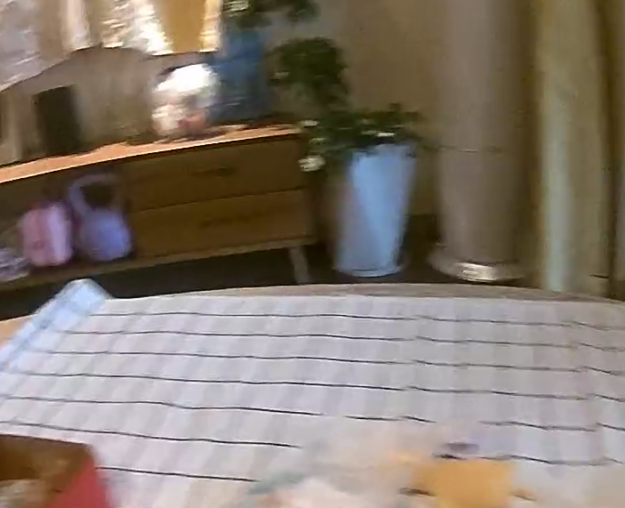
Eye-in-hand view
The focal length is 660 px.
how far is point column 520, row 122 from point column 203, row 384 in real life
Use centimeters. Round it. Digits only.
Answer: 141
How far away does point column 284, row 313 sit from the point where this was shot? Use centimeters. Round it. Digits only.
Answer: 75
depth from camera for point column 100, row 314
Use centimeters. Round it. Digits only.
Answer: 80
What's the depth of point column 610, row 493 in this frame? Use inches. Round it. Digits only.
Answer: 15
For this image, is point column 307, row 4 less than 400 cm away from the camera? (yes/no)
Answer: Yes.
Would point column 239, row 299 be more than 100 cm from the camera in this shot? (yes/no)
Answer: No.
